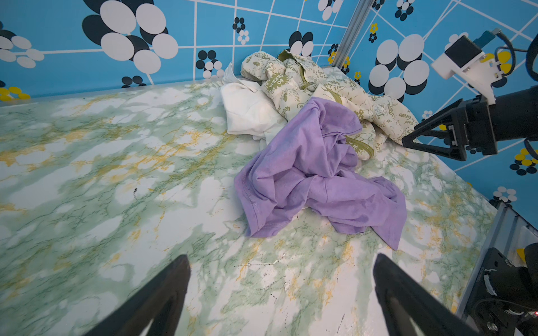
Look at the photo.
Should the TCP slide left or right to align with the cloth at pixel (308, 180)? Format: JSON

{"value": "right"}

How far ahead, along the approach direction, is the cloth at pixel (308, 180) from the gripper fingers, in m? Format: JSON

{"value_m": 0.22}

